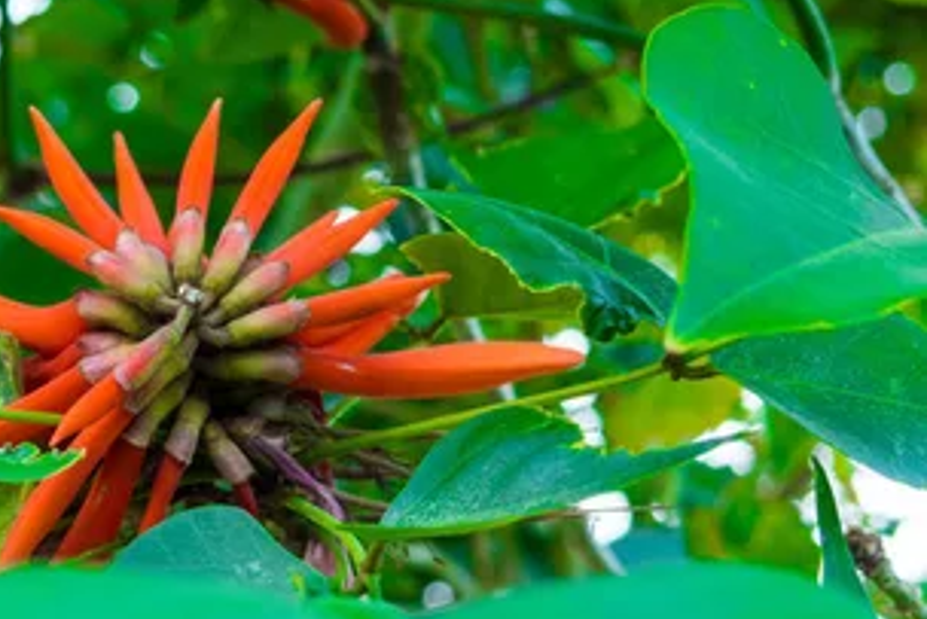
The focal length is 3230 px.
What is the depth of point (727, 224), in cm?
43.2
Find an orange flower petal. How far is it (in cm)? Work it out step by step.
Location: (437, 367)
Edges: (300, 379), (580, 358)
Size in the image = √((580 − 300)² + (379 − 358)²) = 281 px
Physical size ≈ 4.7 cm
Distance = focal length × physical size / size in the image = 3230 × 4.7 / 281 = 54.0 cm
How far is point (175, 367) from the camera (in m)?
0.522
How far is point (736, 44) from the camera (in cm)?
47.5
